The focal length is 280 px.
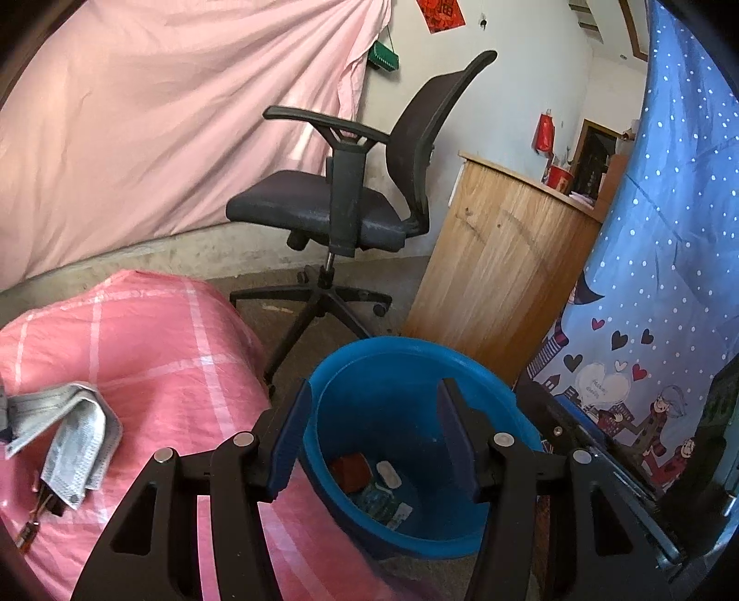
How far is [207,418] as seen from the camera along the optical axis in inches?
5.99

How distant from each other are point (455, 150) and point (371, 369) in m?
1.620

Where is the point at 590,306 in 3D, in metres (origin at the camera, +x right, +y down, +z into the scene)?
(0.276, -0.007, 0.278)

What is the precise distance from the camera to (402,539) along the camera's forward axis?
15.4 cm

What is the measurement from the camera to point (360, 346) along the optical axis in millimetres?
327

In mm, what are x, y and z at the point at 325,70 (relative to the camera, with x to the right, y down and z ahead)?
(-169, -914, 775)

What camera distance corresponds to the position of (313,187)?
0.709m

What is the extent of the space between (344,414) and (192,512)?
0.318 metres

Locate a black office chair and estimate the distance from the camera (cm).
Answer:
(351, 199), 49.5 cm

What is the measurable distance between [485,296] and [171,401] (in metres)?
0.645

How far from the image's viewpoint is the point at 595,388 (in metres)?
0.296

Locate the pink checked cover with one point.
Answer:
[162, 347]

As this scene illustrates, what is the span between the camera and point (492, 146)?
1.626 m

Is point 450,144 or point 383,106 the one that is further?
point 450,144

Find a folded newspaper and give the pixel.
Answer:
(69, 430)

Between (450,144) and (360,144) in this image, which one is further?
(450,144)

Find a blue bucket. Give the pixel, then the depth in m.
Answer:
(416, 370), 0.369 m

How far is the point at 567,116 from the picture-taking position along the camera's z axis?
1.959 meters

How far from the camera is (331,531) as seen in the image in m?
0.131

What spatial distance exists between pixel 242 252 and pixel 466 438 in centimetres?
124.1
